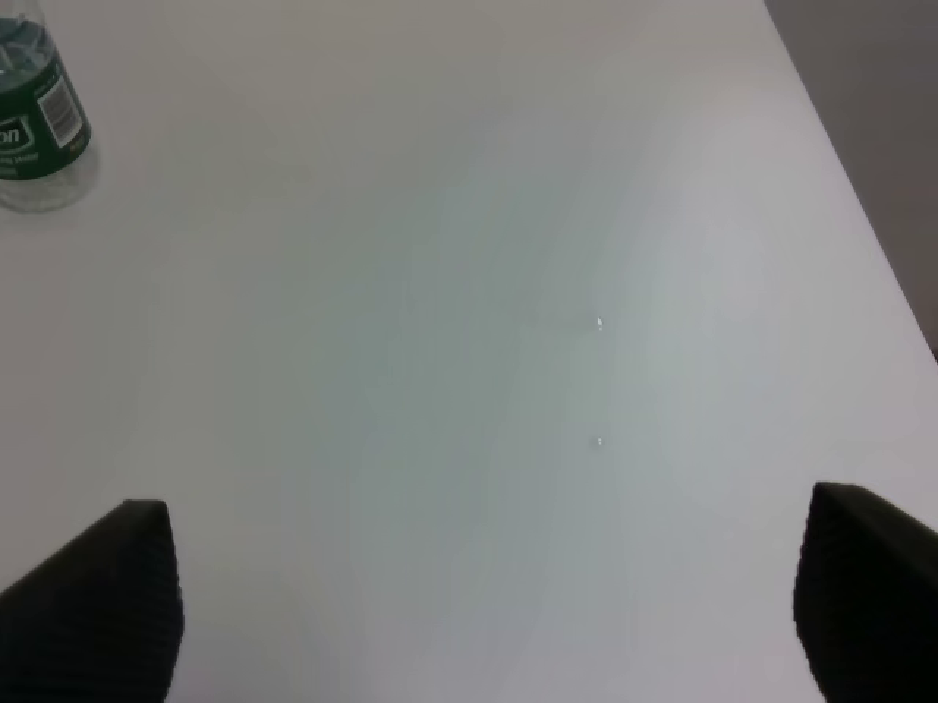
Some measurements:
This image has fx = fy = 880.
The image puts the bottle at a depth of 0.433 metres.
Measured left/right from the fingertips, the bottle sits 0.206 metres left.
